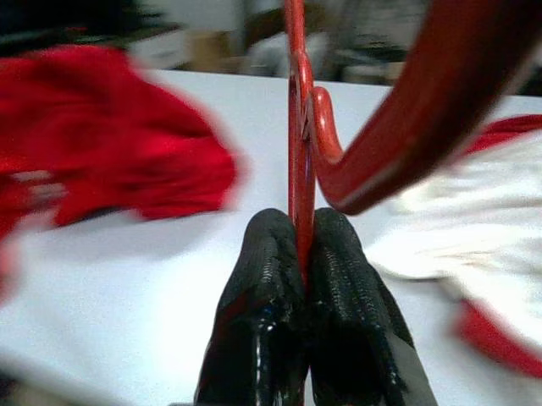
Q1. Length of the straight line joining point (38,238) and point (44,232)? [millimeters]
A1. 10 millimetres

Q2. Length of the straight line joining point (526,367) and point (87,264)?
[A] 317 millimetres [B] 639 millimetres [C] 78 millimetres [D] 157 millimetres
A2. A

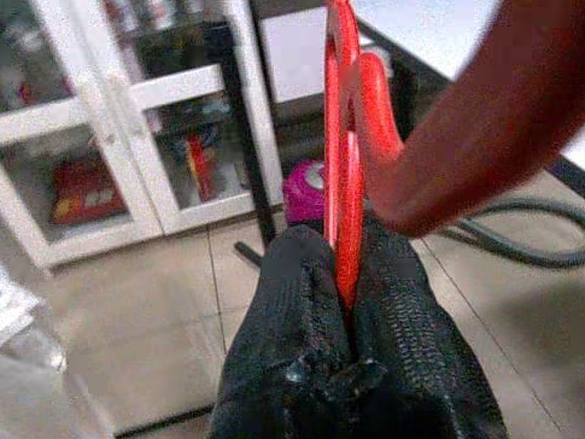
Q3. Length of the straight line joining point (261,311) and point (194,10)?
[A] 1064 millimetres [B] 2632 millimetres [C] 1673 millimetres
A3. A

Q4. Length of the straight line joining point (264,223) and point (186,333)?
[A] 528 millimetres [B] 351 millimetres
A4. A

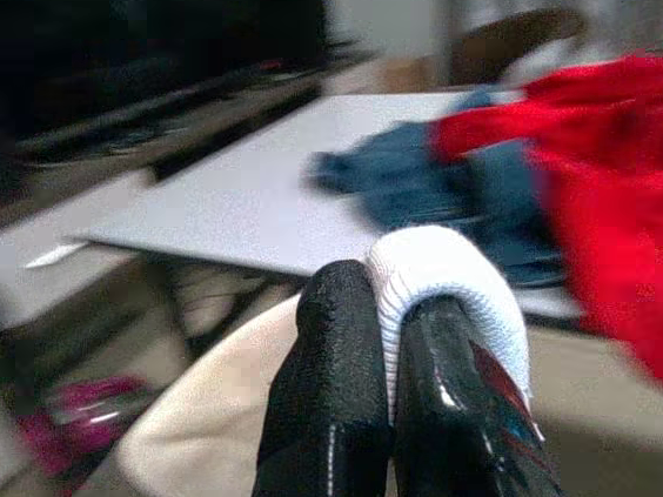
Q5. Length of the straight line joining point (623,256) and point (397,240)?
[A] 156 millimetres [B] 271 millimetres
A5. B

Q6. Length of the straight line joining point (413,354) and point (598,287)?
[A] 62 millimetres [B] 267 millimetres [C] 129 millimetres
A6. B

